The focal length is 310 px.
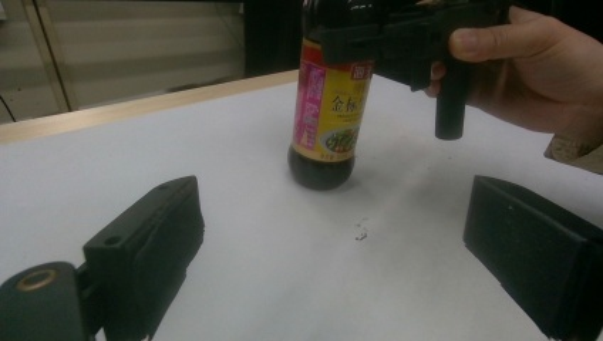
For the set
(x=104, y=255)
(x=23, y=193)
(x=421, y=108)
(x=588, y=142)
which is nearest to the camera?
(x=104, y=255)

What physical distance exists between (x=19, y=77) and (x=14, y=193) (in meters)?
1.242

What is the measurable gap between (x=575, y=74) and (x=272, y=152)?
0.857 ft

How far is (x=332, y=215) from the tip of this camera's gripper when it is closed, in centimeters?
16.2

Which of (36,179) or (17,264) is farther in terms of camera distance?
(36,179)

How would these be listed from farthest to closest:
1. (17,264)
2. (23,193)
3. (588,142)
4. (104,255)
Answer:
1. (23,193)
2. (588,142)
3. (17,264)
4. (104,255)

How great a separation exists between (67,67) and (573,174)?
158.8 centimetres

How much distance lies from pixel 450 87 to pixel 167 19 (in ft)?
5.111

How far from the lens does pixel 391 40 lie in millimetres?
199

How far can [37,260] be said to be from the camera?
7.93 inches

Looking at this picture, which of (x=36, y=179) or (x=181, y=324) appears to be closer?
(x=181, y=324)

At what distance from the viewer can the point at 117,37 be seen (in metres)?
1.320

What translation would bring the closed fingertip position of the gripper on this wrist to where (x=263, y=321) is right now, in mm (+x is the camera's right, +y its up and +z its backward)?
(-32, -83, -70)

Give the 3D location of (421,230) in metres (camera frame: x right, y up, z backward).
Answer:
(0.104, -0.052, -0.267)

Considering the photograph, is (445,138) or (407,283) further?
(445,138)

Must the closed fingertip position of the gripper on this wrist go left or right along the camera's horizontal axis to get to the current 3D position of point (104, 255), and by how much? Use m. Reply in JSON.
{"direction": "left", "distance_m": 0.047}

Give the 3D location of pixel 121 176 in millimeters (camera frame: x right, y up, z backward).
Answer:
(-166, -5, -283)

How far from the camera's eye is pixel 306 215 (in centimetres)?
26.8

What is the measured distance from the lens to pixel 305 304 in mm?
196

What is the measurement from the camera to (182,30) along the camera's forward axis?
153.0 centimetres

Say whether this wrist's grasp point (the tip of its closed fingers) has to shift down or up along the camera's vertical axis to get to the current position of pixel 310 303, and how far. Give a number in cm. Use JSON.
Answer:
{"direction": "down", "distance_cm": 7.8}

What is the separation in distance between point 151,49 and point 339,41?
153.1 centimetres

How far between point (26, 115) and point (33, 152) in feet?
3.992

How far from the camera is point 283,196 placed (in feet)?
0.937

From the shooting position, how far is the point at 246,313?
0.187 meters

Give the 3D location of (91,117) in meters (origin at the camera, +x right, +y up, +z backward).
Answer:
(-0.281, 0.072, -0.410)

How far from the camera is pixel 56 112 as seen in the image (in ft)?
4.132
